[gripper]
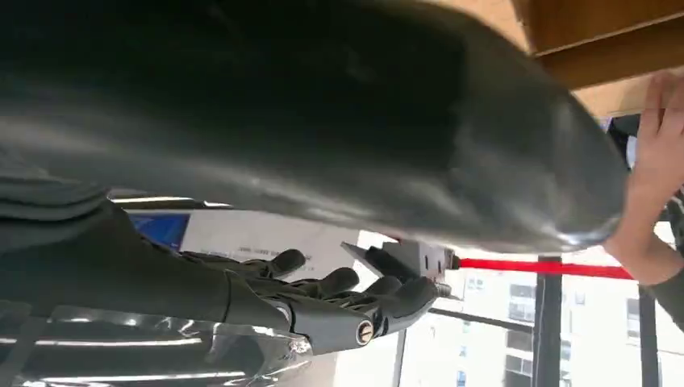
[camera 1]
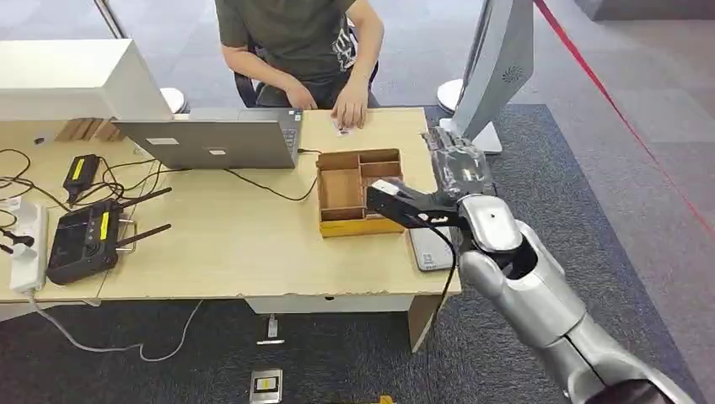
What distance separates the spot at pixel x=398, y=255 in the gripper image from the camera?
Roughly 1.22 metres.
